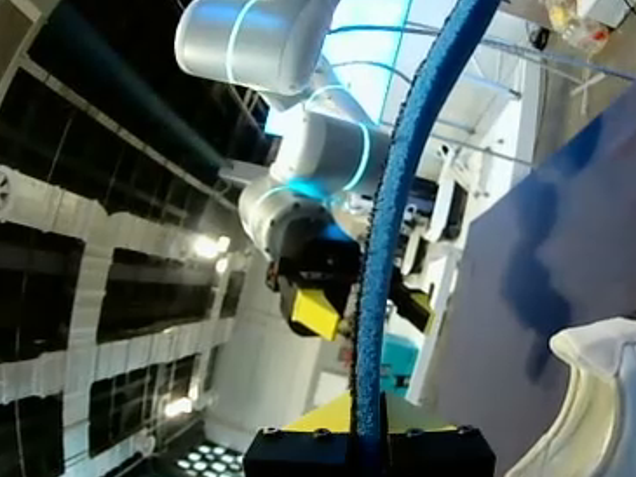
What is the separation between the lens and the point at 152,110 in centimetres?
492.8

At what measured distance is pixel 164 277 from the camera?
6.461m

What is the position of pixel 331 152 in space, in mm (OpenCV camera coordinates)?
(16, -111, 469)

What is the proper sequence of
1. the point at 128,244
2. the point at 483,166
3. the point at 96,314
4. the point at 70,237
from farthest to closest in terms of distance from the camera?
1. the point at 128,244
2. the point at 96,314
3. the point at 70,237
4. the point at 483,166

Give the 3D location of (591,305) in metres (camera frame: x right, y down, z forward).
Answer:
(0.283, 0.069, 0.303)

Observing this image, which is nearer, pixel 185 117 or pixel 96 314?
pixel 96 314

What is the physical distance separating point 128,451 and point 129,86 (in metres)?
6.563

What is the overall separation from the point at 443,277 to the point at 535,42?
8.997 feet

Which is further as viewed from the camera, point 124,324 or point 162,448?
point 162,448

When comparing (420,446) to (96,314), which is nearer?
(420,446)

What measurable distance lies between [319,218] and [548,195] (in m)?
0.360

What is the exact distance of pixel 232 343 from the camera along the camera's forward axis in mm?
7591

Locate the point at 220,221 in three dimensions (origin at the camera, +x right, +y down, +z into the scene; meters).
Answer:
(-2.077, -0.355, 7.640)

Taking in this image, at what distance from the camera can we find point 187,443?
718.7 cm

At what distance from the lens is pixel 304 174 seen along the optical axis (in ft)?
1.571

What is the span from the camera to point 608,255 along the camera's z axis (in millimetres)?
292

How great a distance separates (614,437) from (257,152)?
825.5 centimetres

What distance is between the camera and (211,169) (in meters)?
6.966

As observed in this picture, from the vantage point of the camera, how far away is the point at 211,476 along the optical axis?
6673 mm

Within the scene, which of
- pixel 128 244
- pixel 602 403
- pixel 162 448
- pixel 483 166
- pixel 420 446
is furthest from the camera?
pixel 162 448

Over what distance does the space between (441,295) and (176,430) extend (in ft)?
26.818

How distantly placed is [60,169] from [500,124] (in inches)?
204.65

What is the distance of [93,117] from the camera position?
4.154 meters
